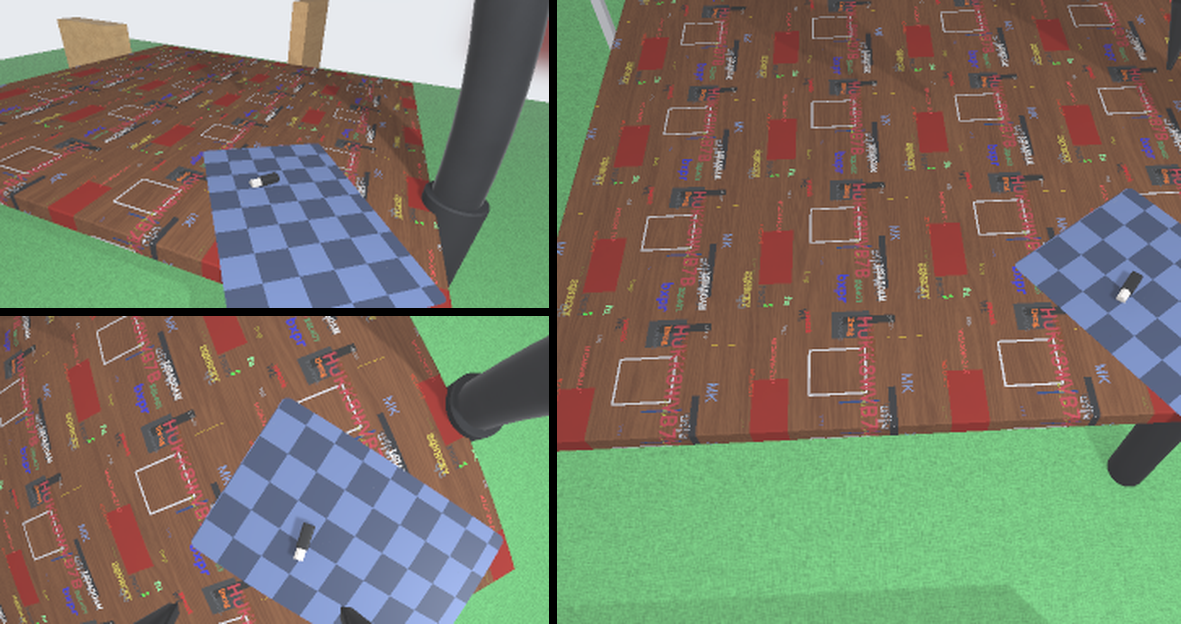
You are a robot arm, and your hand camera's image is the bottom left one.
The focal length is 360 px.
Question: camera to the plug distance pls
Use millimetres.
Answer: The camera depth at the plug is 427 millimetres.

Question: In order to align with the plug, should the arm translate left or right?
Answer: In this image, the plug sits on the gripper's right.

